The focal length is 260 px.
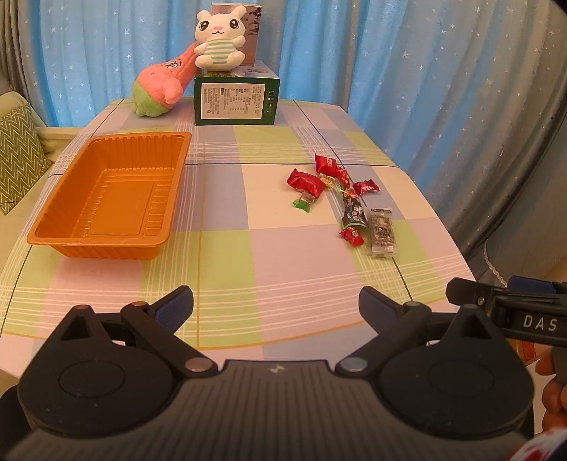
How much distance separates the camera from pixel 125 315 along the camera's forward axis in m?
0.08

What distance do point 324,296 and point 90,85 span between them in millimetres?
1331

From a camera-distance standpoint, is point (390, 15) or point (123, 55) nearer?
point (390, 15)

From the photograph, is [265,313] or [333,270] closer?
[265,313]

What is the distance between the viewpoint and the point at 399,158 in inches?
41.40

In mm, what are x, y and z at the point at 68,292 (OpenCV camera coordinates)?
(-280, 92, 266)

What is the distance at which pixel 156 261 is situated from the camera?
33.2 centimetres

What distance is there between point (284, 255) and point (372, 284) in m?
0.14

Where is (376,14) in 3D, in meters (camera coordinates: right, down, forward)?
(0.343, -0.719, 0.645)

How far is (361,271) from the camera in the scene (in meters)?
0.37

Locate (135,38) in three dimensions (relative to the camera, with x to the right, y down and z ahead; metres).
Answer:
(-0.540, -0.714, 0.717)

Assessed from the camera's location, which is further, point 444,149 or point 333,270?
point 444,149

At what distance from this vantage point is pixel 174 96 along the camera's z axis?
1.864 ft

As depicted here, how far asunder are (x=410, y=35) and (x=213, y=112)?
74.5 centimetres

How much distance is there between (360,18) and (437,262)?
79.9 cm

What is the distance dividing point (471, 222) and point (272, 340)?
1433 millimetres

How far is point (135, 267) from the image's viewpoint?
1.046ft

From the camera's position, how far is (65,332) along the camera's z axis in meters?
0.06

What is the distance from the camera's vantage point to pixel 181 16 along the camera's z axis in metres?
0.71

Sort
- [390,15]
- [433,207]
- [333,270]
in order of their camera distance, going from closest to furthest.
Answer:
[333,270] < [390,15] < [433,207]

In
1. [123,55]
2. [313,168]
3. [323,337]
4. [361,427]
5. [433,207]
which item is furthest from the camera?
[433,207]

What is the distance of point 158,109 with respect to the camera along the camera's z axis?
603 mm

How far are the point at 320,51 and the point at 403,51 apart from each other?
0.31m
